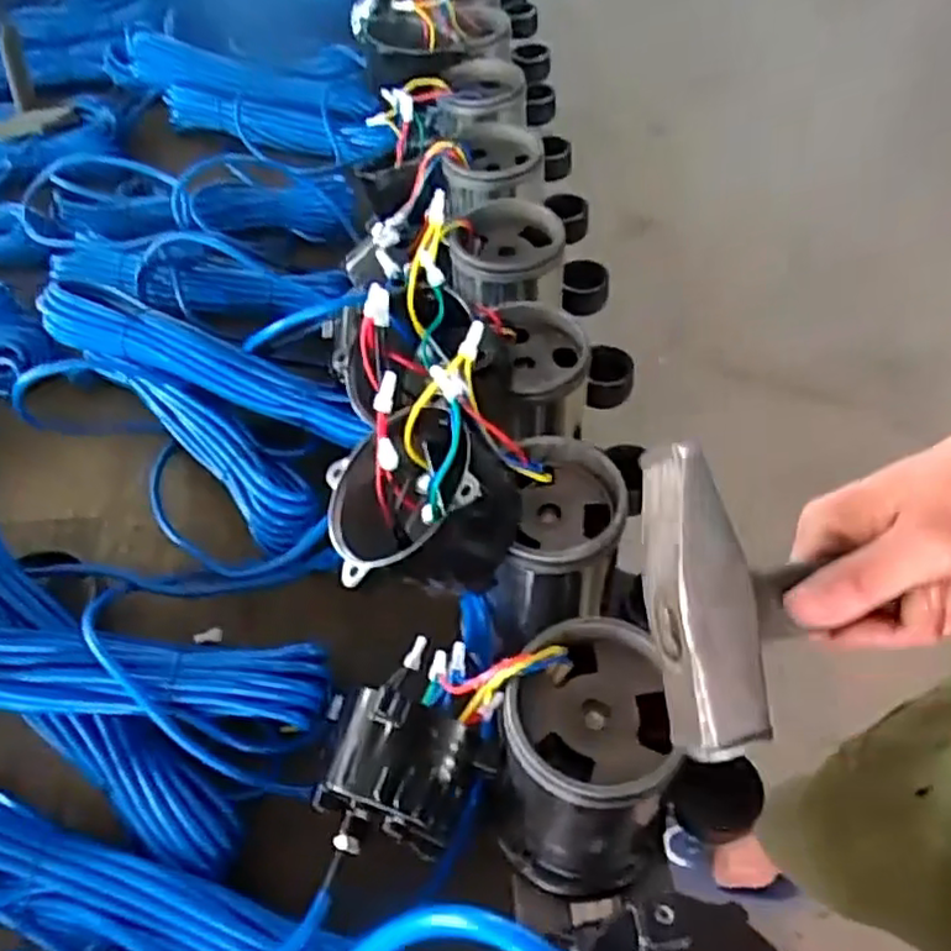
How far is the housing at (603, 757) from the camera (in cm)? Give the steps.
Edges: (594, 617), (589, 898)
Physical size ≈ 15.5 cm
Size in the image = sqrt((594 - 589)^2 + (898 - 617)^2) = 281 px
Focal length ≈ 780 px
Depth = focal length * physical size / size in the image = 780 * 15.5 / 281 = 43.0 cm
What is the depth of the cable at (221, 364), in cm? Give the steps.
Edges: (37, 303), (365, 424)
Physical size ≈ 31.1 cm
Size in the image = sqrt((365 - 37)^2 + (424 - 303)^2) = 350 px
Depth = focal length * physical size / size in the image = 780 * 31.1 / 350 = 69.3 cm
